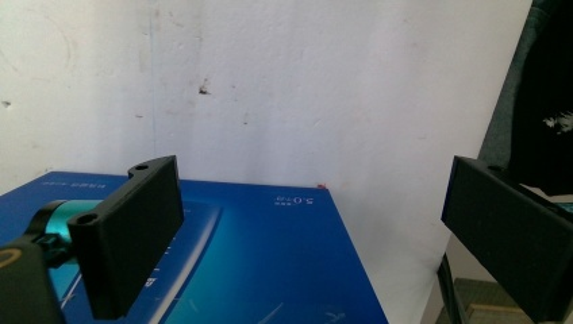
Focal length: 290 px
> i need the depth for the surface at (x=339, y=15)
Give it in centimetres. Just the number.
22.8
> Camera-wise, the surface at (x=26, y=200) or the blue box seen at (x=270, y=269), which is closer?
blue box seen at (x=270, y=269)
> Find out if the surface at (x=300, y=184) is farther than 40 cm from the camera
No.
> What's the range from the camera to the surface at (x=129, y=205), in centimetres? Just the number.
7.1
> From the camera, how far is the surface at (x=373, y=251), in centimetres? Just the number.
31.0
> Tell me how far into the scene the surface at (x=404, y=281) sits, measured from the camera. Give it in centimetres. Just the number.
32.8
> Depth of the surface at (x=69, y=78) from the viewer, in centimetres? Just the number.
22.8
> From the surface at (x=300, y=184), how far is the blue box seen at (x=270, y=269), in centimetres? Just the number.
11.8
